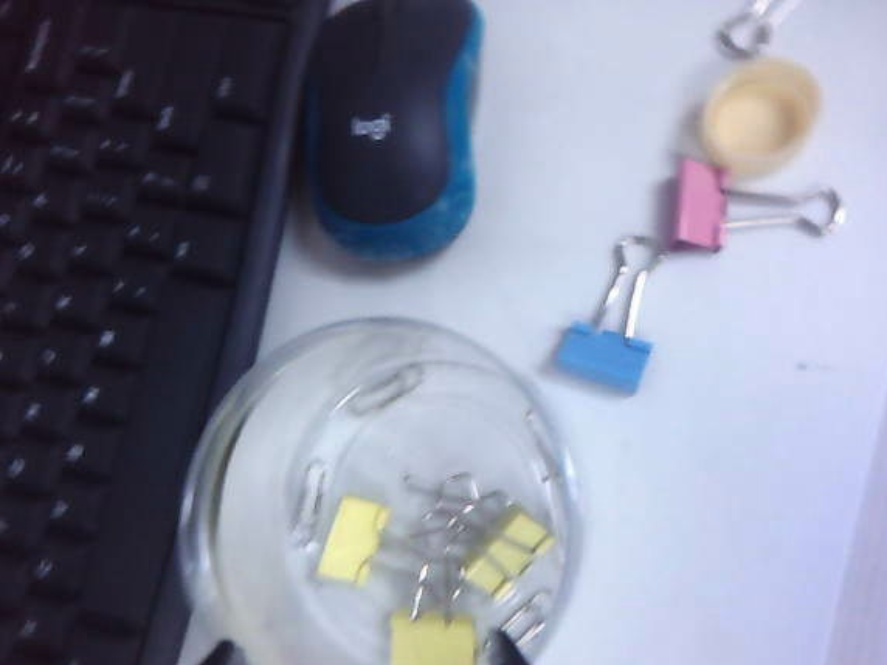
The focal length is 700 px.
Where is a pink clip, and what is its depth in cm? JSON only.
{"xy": [695, 205], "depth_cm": 21.3}
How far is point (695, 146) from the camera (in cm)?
22.4
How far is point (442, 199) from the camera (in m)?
0.216
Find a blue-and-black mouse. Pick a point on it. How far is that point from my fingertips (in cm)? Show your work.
Where the fingertips would meet: pixel (366, 656), depth ≈ 9.5 cm
Blue-and-black mouse: pixel (393, 126), depth ≈ 21.0 cm
Forward = object depth − fingertip depth = 21.0 − 9.5 = 11.5 cm
Right of the fingertips ≈ -0.3 cm
Down from the fingertips ≈ -11.2 cm
Total distance = √(forward² + right² + down²) = √(11.5² + (-0.3)² + (-11.2)²) = 16.1 cm
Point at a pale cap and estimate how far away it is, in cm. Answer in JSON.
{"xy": [760, 117], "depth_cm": 21.5}
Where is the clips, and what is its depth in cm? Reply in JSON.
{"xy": [433, 644], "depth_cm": 21.7}
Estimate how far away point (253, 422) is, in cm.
23.7
